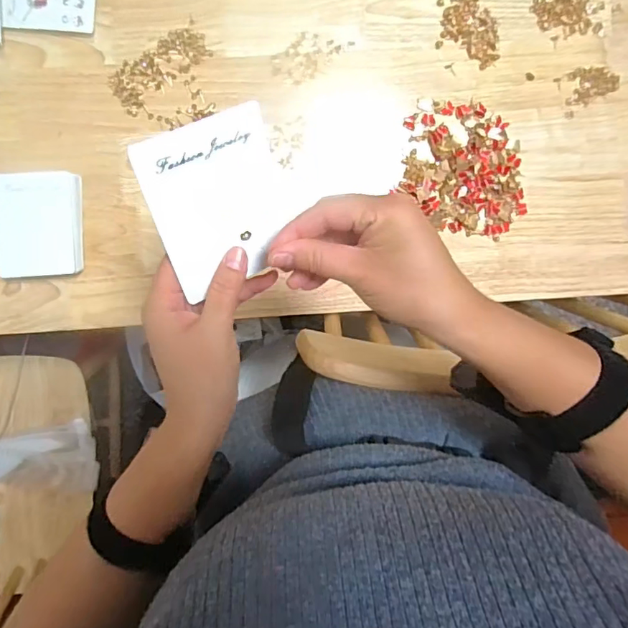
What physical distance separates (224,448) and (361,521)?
197 mm

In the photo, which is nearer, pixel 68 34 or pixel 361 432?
pixel 361 432

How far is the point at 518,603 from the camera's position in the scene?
0.217 m

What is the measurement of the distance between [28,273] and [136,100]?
0.736 feet

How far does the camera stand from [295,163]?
539mm

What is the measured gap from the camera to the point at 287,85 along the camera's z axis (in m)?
0.527

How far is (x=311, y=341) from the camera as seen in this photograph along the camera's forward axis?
0.453 metres

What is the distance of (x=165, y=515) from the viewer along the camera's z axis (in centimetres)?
31.8

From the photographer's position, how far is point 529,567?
0.231 m

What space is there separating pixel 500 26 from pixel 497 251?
0.842 ft

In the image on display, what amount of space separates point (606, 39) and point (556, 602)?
607 mm

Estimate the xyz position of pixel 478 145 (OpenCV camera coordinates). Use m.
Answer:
(0.183, -0.196, 0.553)

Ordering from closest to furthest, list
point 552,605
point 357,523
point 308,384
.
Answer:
point 552,605
point 357,523
point 308,384

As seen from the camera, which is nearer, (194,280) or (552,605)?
(552,605)

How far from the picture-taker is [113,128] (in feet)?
1.661

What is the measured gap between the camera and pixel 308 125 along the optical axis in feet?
1.755

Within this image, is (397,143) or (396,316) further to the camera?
(397,143)

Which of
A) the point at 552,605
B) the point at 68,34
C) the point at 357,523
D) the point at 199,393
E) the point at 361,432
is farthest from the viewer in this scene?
the point at 68,34

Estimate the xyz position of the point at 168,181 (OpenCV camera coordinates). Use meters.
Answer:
(-0.082, -0.075, 0.258)

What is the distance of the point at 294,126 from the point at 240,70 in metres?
0.089

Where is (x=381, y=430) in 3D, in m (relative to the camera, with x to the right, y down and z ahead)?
(0.050, 0.086, 0.404)

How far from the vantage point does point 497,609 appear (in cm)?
21.8

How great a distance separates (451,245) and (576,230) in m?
0.146
